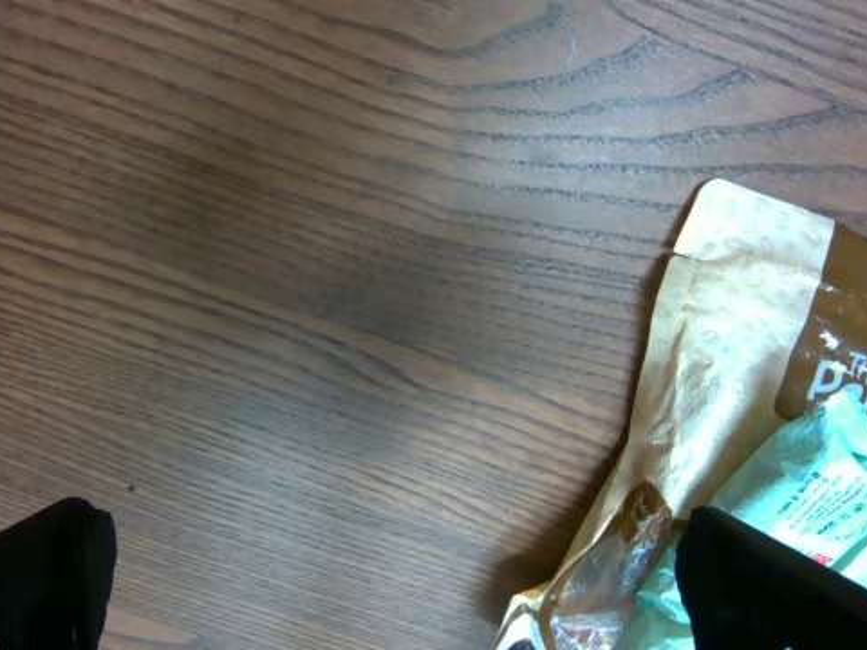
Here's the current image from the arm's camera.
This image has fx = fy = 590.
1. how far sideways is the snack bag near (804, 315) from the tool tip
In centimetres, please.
13.6 to the right
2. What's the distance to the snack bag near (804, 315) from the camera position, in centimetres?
18.8
